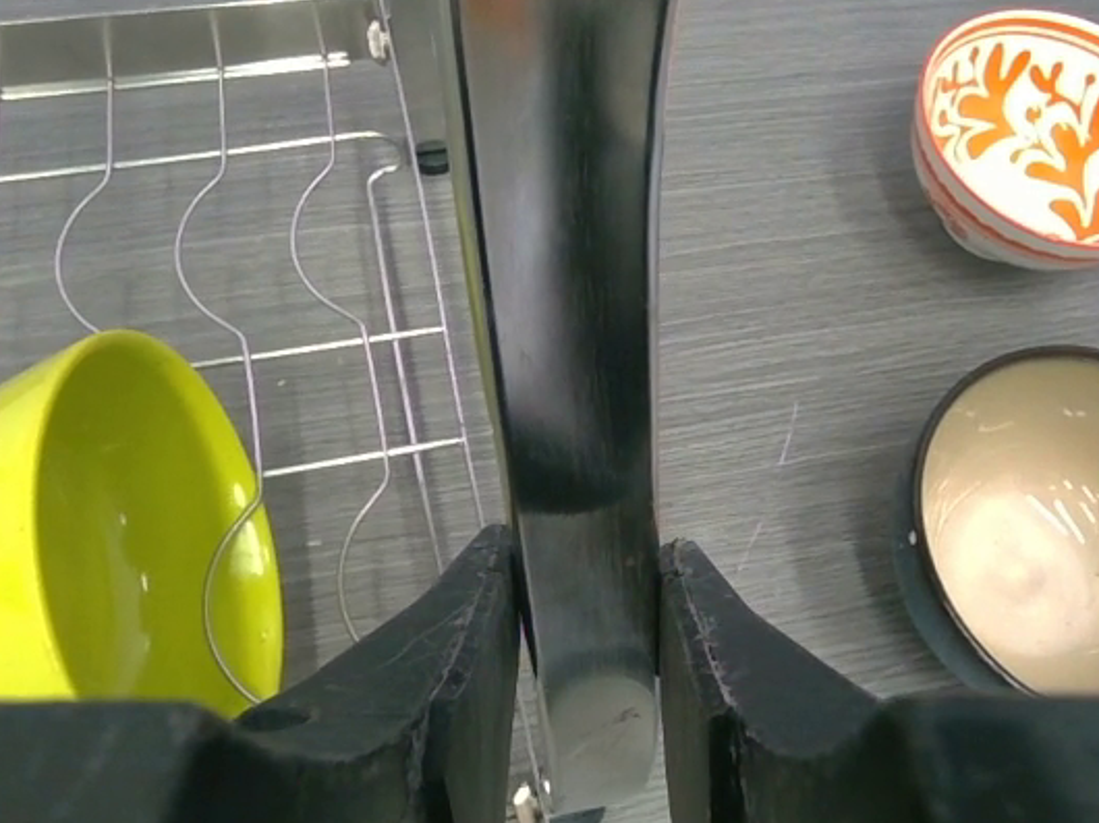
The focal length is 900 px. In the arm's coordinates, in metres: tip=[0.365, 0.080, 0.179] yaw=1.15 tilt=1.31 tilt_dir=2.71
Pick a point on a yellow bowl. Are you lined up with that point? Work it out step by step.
Yellow bowl: at (3, 633)
Spot straight below the gripper: (586, 557)
Gap right in the picture ~ -0.107 m
Gap up in the picture ~ -0.008 m
Picture right, in the arm's axes = (cos(yaw), sin(yaw)) = (cos(1.15), sin(1.15)) = (0.408, 0.913)
Picture up, in the arm's axes = (-sin(yaw), cos(yaw)) = (-0.913, 0.408)
Move = gap right * picture right + gap up * picture up = -0.107 * (0.408, 0.913) + (-0.008) * (-0.913, 0.408) = (-0.036, -0.101) m
New position = tip + move = (0.365, 0.080) + (-0.036, -0.101) = (0.329, -0.021) m
Length of the move = sqrt((-0.036)**2 + (-0.101)**2) = 0.107 m
Lined up (within 0.02 m)? 0.107 >= 0.02, so no
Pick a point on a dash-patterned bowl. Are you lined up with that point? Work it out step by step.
Dash-patterned bowl: at (1058, 125)
Spot straight below the gripper: (586, 557)
Gap right in the picture ~ 0.205 m
Gap up in the picture ~ 0.241 m
Picture right, in the arm's axes = (cos(yaw), sin(yaw)) = (cos(1.15), sin(1.15)) = (0.408, 0.913)
Picture up, in the arm's axes = (-sin(yaw), cos(yaw)) = (-0.913, 0.408)
Move = gap right * picture right + gap up * picture up = 0.205 * (0.408, 0.913) + 0.241 * (-0.913, 0.408) = (-0.136, 0.285) m
New position = tip + move = (0.365, 0.080) + (-0.136, 0.285) = (0.229, 0.365) m
Length of the move = sqrt((-0.136)**2 + 0.285**2) = 0.316 m
Lined up (within 0.02 m)? 0.316 >= 0.02, so no
